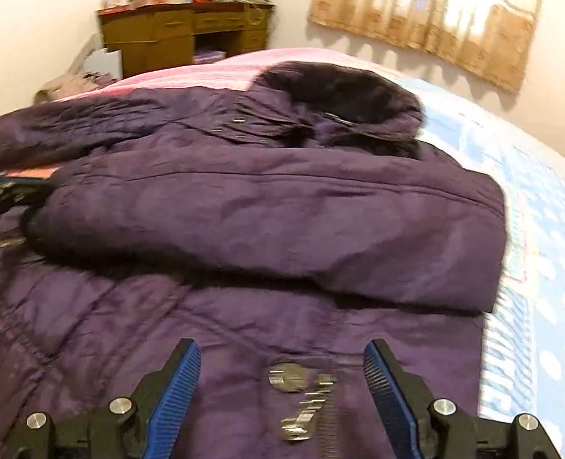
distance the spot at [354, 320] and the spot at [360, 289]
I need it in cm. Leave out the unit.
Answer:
2.1
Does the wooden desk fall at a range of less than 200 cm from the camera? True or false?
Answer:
True.
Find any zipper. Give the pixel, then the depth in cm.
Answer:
[330, 456], 10.7 cm
